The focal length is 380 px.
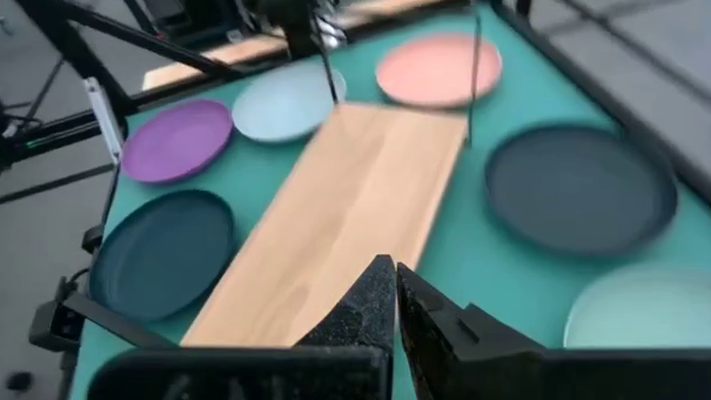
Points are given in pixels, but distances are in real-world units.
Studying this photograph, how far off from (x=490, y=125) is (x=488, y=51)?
0.153m

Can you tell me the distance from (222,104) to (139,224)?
247mm

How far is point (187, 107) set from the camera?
67.3 centimetres

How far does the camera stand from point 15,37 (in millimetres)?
3423

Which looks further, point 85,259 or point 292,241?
point 85,259

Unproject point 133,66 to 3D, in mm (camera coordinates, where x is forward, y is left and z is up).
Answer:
(2493, 1473, 884)

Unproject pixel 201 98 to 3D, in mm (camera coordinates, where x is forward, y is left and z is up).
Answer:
(703, 286, 189)

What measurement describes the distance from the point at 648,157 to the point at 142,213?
2.117ft

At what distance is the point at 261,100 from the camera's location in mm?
659

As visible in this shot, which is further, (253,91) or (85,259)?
(85,259)

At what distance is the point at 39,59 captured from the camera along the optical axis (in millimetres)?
3020

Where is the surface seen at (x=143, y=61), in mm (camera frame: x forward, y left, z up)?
(2500, 1405, 917)

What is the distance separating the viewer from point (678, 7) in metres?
1.932

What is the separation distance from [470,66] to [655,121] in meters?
1.379

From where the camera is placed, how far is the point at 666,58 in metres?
1.723

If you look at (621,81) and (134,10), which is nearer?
(621,81)

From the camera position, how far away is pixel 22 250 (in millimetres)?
1765

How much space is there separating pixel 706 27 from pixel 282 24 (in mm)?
2172

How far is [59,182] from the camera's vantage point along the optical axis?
79.69 inches

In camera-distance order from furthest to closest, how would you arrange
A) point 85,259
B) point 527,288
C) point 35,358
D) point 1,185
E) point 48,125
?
point 1,185 > point 85,259 > point 35,358 > point 48,125 > point 527,288

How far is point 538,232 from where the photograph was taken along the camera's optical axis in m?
0.410

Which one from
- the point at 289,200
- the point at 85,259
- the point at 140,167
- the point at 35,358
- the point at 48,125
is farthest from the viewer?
the point at 85,259

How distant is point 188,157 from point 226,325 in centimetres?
32.8
